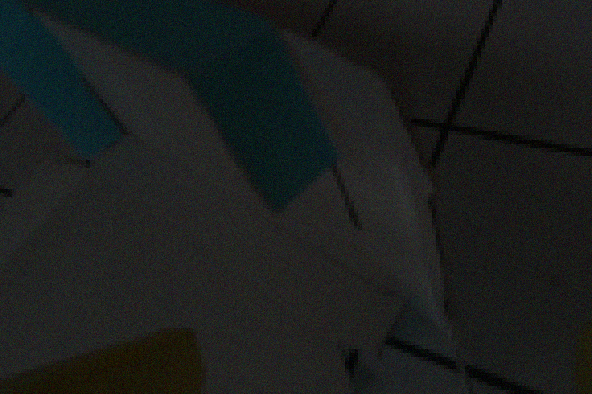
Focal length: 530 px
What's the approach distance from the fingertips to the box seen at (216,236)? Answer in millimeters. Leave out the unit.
140
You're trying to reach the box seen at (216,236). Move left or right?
left
